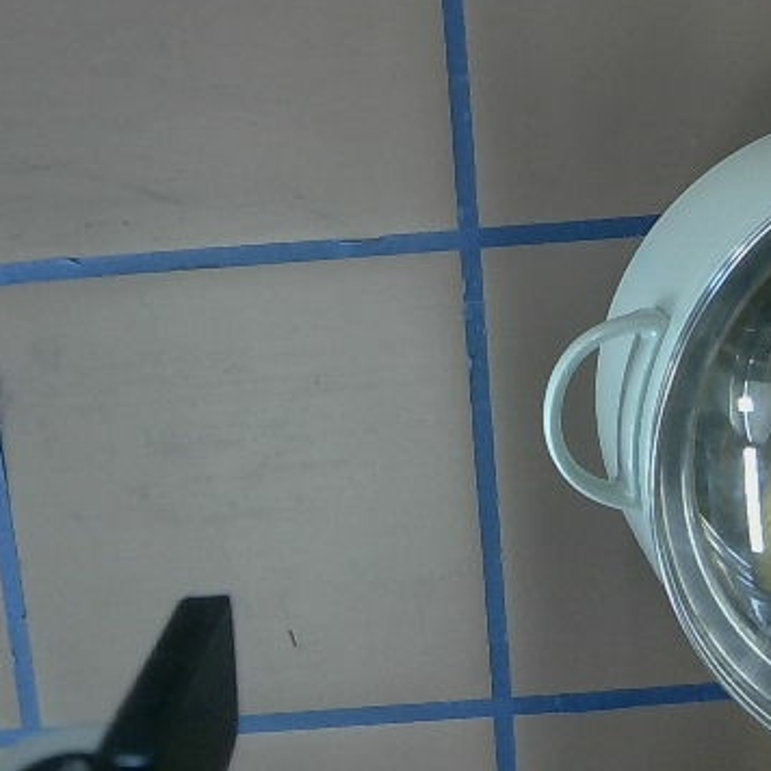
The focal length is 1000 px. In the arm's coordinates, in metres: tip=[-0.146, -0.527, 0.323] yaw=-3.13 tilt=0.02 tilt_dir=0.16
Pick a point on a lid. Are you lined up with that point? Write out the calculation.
Lid: at (711, 575)
Where the gripper would land: (493, 302)
Error right in the image ≈ 0.076 m
Error up in the image ≈ -0.081 m
Image right, in the arm's axes = (cos(yaw), sin(yaw)) = (cos(-3.13), sin(-3.13)) = (-1.000, -0.012)
Image up, in the arm's axes = (-sin(yaw), cos(yaw)) = (0.012, -1.000)
Move = error right · image right + error up · image up = 0.076 · (-1.000, -0.012) + (-0.081) · (0.012, -1.000) = (-0.077, 0.080) m
New position = tip + move = (-0.146, -0.527) + (-0.077, 0.080) = (-0.223, -0.447) m
Length of the move = √((-0.077)² + 0.080²) = 0.111 m
Lined up (within 0.02 m)? 0.111 ≥ 0.02, so no
